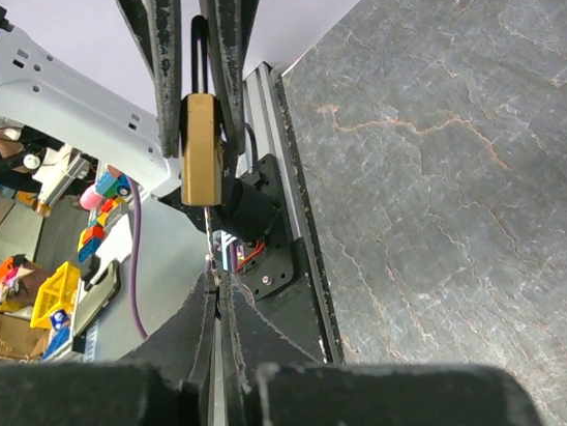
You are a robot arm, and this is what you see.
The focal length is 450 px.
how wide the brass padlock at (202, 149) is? 11 mm
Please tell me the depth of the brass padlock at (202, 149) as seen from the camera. 126 mm
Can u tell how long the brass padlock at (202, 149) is 31 mm
